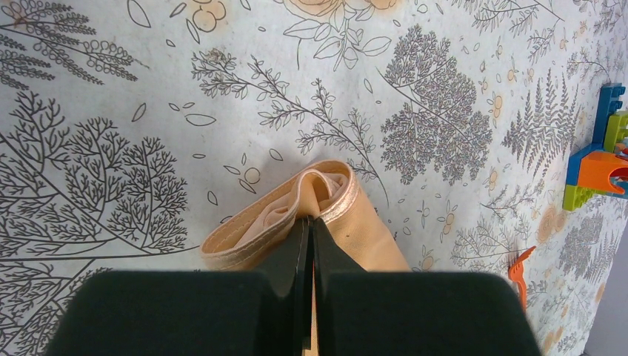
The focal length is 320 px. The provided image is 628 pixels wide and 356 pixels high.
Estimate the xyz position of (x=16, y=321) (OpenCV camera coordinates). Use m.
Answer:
(-0.097, 0.046, 0.103)

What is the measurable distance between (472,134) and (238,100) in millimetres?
177

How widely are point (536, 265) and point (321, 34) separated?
370mm

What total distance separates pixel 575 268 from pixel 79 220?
583 millimetres

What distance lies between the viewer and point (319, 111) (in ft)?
0.498

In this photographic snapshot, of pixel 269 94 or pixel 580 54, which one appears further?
pixel 580 54

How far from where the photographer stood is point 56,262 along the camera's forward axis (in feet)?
0.346

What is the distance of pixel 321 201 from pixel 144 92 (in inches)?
3.21

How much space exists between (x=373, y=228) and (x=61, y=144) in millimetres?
134

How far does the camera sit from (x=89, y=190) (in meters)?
0.107

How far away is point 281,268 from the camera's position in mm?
85

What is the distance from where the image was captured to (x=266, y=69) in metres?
0.132

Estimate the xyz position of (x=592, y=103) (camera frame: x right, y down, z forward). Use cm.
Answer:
(31.1, -8.7, 35.3)

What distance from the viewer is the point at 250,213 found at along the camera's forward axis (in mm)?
138

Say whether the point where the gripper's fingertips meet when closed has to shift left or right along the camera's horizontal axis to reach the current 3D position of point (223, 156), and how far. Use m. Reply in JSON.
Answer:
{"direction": "left", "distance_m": 0.035}

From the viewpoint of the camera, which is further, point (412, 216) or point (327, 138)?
point (412, 216)

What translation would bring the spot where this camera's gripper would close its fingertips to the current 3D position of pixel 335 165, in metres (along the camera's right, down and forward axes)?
(0.012, -0.027, 0.008)

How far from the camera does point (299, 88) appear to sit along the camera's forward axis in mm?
143

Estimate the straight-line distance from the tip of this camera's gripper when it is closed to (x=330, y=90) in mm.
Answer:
63

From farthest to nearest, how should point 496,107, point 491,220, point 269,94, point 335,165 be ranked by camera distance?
point 491,220, point 496,107, point 335,165, point 269,94

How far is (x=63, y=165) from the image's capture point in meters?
0.101

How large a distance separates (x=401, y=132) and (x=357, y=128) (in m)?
0.035

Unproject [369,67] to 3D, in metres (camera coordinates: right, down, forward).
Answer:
(0.028, -0.058, 0.163)

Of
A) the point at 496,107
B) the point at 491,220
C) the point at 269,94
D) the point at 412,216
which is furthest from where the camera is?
the point at 491,220

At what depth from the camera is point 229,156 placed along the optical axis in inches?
5.18

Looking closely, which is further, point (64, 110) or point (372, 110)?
point (372, 110)

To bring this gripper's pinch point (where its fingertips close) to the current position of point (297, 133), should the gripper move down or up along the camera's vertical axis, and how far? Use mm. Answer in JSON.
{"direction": "up", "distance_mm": 41}
